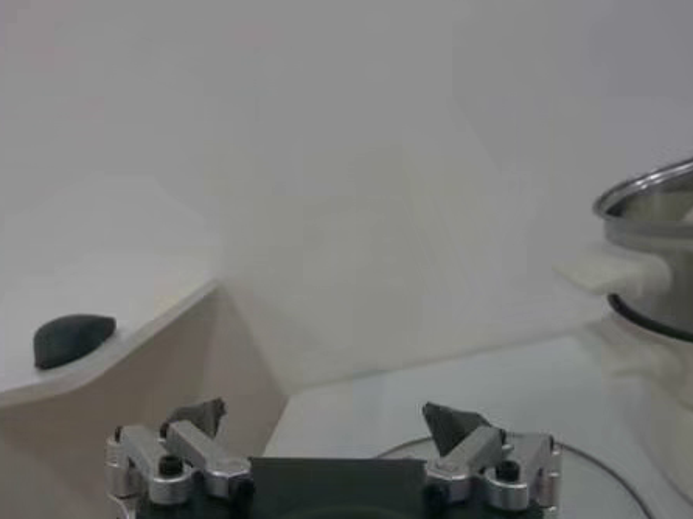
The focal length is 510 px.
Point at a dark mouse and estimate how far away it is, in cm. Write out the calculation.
Position in the image: (70, 334)
Opposite edges: (35, 349), (115, 323)
Span in the image = √((115 - 35)² + (349 - 323)²) = 84 px
Physical span ≈ 8.7 cm
Depth = focal length · physical span / span in the image = 510 · 8.7 / 84 = 52.8 cm
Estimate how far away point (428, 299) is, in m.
0.717
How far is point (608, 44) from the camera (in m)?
0.585
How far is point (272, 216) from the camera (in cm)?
73.5
